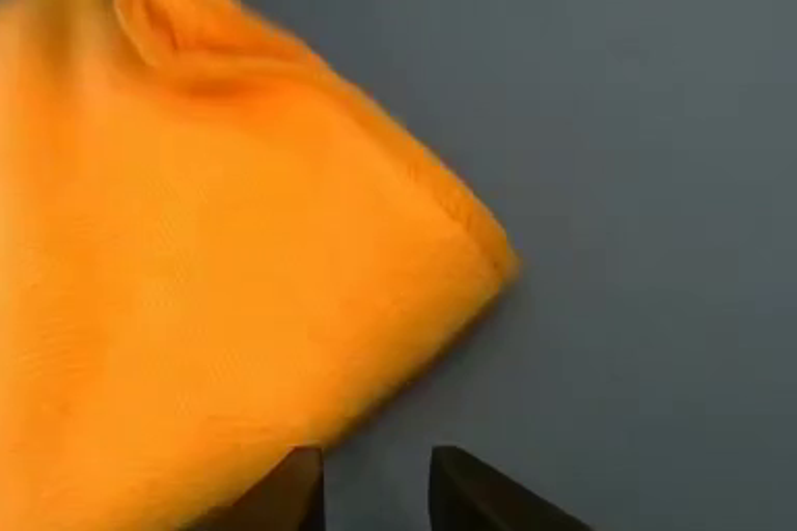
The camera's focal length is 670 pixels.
Operator: Which way should the end effector shift to line up with the towel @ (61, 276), left or right? Tell me briefly.
Robot: From what I can see, left.
Operator: wrist camera: gripper needs up or down to point at the towel? Tell me briefly.
Robot: Up.
Operator: 3 centimetres forward along the gripper axis — would that still leave it short of the towel?
Robot: yes
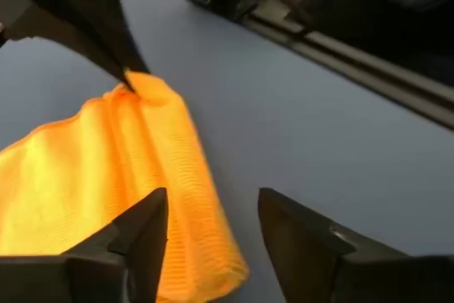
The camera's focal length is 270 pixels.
Operator: Which way should the end effector shift to line up with the cloth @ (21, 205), left or right? Tell me briefly.
Robot: From what I can see, left.
Operator: wrist camera: gripper needs up or down to point at the cloth? Tell me briefly.
Robot: Down.
Operator: 10 centimetres forward along the gripper axis — would that still leave it short of the cloth?
Robot: no
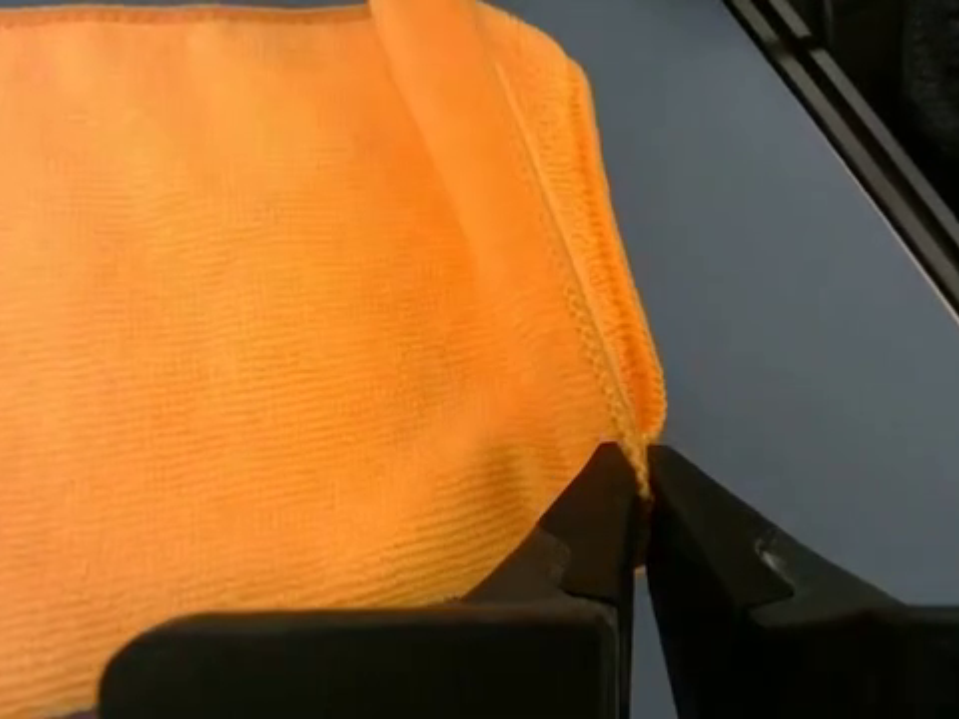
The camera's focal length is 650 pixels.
Operator: Which way should the end effector shift to line up with the cloth @ (294, 356), left or right? Tell me briefly.
Robot: From what I can see, left.
Operator: 2 centimetres forward along the gripper axis — would that still leave it short of the cloth @ (294, 356)?
Robot: yes
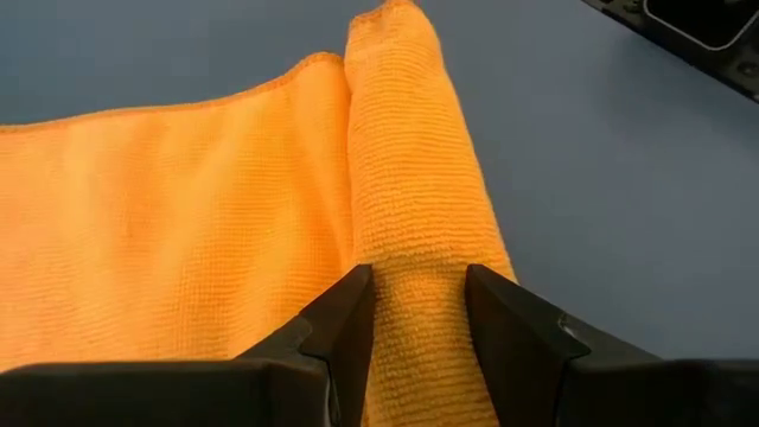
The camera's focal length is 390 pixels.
Operator: Which way should the end effector shift to line up with the cloth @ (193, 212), left or right? Tell me briefly.
Robot: From what I can see, left.
